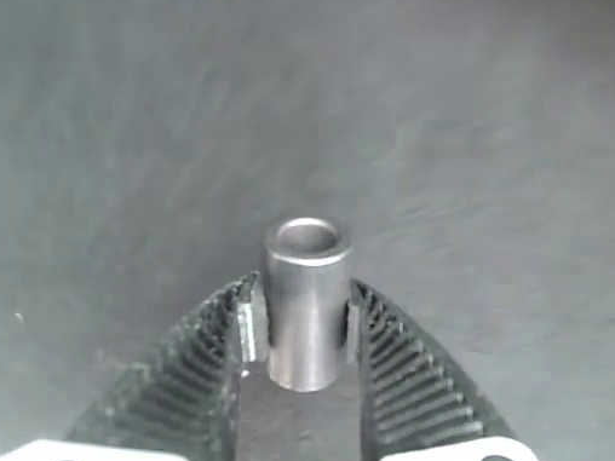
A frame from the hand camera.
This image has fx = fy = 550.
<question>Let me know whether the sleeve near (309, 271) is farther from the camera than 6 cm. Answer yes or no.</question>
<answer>Yes</answer>
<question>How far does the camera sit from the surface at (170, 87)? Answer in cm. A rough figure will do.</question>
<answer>~12 cm</answer>
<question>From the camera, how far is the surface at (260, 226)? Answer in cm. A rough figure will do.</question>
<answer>~14 cm</answer>
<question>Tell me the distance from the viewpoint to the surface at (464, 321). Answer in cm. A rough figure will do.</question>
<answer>~16 cm</answer>
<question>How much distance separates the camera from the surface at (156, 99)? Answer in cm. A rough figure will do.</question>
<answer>~12 cm</answer>
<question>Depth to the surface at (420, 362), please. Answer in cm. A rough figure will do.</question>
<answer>~10 cm</answer>
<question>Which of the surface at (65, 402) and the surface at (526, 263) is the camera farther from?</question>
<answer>The surface at (65, 402)</answer>
